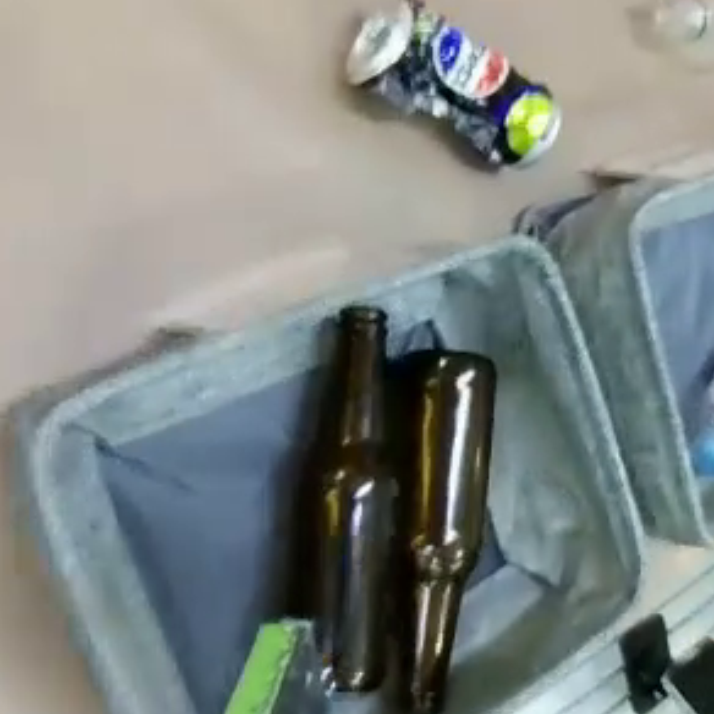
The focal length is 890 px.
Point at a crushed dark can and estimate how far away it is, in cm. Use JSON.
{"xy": [414, 59], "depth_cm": 48.3}
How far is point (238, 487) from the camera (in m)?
0.444
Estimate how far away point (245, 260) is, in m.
0.464
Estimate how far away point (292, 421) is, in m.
0.460
